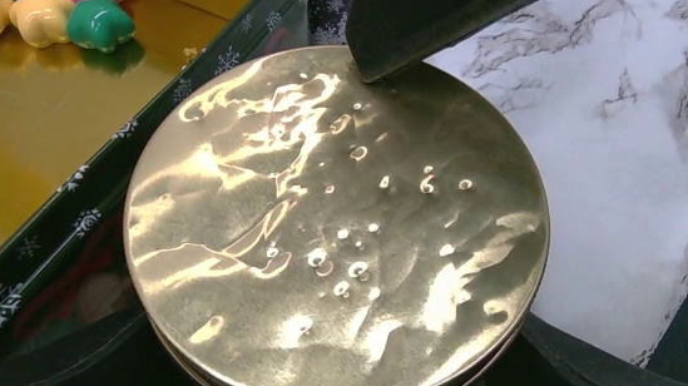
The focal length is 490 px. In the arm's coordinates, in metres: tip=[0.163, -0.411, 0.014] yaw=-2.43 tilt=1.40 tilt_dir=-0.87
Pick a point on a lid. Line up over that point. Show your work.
Lid: pixel (336, 226)
Where the gripper would land: (349, 299)
Offset right in the image ~ -0.005 m
Offset up in the image ~ -0.012 m (measured parallel to the ground, though from here the point appears above the landing spot)
Image right, in the arm's axes = (cos(yaw), sin(yaw)) = (cos(-2.43), sin(-2.43)) = (-0.757, -0.653)
Image up, in the arm's axes = (-sin(yaw), cos(yaw)) = (0.653, -0.757)
Move = offset right * image right + offset up * image up = -0.005 * (-0.757, -0.653) + (-0.012) * (0.653, -0.757) = (-0.004, 0.012) m
New position = tip + move = (0.163, -0.411) + (-0.004, 0.012) = (0.159, -0.399) m
Distance to move = sqrt((-0.004)**2 + 0.012**2) = 0.013 m
Lined up before moving (within 0.02 m)? 0.013 < 0.02, so yes
